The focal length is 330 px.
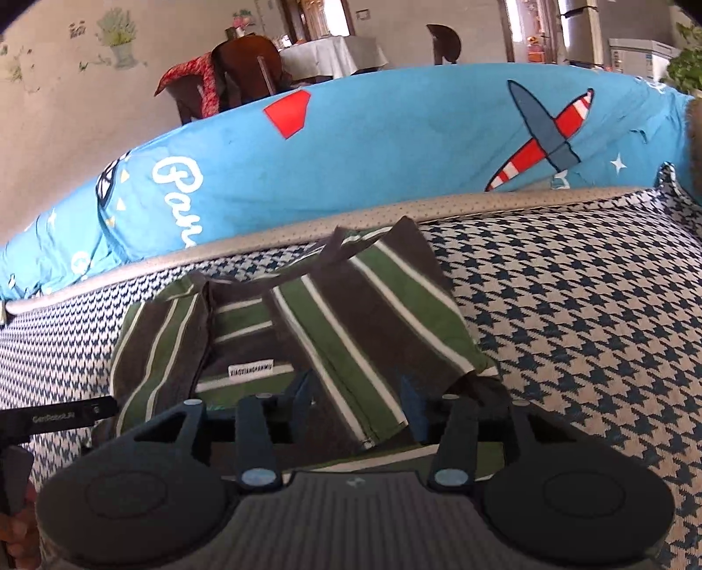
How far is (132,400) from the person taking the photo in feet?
0.736

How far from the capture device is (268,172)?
0.362m

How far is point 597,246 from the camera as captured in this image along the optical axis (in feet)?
0.813

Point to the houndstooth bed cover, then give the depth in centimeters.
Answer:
(593,316), 19.8 centimeters

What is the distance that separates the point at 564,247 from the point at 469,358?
0.565 ft

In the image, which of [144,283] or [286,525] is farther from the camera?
[144,283]

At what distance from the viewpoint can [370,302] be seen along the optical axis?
0.831 ft

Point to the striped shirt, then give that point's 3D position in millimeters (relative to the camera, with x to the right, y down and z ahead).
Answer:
(307, 333), at (-35, 21, 247)

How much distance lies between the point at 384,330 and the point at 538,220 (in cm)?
21.8

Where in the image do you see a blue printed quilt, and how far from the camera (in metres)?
[394, 144], 0.333 metres

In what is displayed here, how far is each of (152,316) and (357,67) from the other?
5.927 feet

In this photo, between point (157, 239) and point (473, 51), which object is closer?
point (157, 239)

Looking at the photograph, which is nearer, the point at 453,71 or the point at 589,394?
the point at 589,394

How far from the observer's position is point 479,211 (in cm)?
32.5

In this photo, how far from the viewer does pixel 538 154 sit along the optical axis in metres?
0.310

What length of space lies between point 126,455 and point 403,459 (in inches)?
6.00

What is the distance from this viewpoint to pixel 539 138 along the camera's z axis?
0.991 feet

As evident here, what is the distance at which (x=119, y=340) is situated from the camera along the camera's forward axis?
283 mm

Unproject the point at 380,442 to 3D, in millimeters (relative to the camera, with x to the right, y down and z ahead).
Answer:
(15, 79, 177)

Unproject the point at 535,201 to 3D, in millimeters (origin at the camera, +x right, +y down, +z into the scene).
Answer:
(206, -118, 317)
